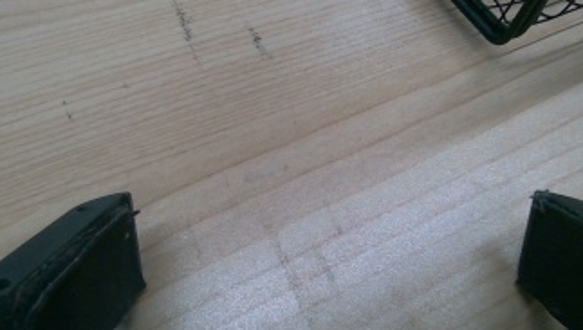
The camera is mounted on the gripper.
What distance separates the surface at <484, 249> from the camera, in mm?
98 mm.
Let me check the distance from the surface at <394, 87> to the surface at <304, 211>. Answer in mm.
51 mm.
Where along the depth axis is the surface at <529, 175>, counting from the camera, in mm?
109 mm.
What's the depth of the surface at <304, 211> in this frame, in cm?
10.4 cm.
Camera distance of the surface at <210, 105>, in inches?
4.8 in.
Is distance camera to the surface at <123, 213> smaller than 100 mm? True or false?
True.
